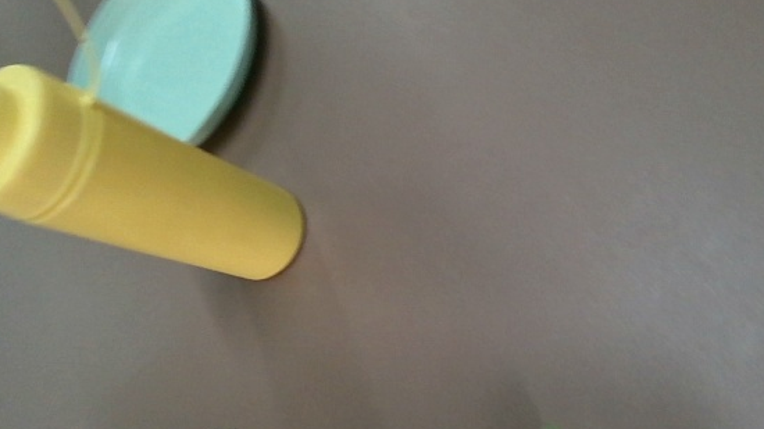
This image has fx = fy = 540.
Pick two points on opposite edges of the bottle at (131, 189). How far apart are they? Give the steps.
Real span ~ 5.7 cm
Endpoints: (108, 241), (158, 131)
Apparent span = sqrt((158 - 108)**2 + (241 - 131)**2) = 121 px
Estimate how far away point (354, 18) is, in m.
0.37
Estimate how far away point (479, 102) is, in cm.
31.4
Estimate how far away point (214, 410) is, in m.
0.34
